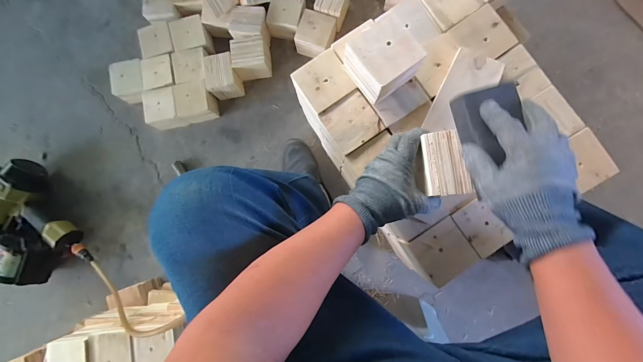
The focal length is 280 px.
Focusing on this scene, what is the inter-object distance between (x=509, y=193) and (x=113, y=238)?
1.041 m

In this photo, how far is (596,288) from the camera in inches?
10.37

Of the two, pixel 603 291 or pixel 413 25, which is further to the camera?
pixel 413 25

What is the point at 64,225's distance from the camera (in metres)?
0.874

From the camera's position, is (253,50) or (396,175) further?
(253,50)

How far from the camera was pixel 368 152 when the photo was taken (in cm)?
51.5

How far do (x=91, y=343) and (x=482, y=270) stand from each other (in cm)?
92.2

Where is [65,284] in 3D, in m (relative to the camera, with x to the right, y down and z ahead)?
(-0.792, 0.322, 0.870)

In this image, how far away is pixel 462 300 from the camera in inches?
30.42

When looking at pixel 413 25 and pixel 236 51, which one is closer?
pixel 413 25

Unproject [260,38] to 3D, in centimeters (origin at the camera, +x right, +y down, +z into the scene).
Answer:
(-17.0, -39.8, 78.3)

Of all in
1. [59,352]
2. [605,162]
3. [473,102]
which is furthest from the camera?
[59,352]

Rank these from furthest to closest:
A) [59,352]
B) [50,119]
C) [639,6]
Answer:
1. [50,119]
2. [639,6]
3. [59,352]

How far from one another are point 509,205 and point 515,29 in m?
0.475

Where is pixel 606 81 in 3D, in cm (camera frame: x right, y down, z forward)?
(78.7, -27.4, 77.6)

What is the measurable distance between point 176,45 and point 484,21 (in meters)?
0.798

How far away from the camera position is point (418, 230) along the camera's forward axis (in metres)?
0.493

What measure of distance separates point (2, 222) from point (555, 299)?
4.464 feet

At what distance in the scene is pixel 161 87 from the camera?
31.96 inches

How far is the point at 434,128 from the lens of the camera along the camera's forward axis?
0.488 m

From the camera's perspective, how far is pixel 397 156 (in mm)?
401

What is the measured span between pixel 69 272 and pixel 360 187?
1005mm

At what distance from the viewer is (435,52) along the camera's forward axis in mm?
520
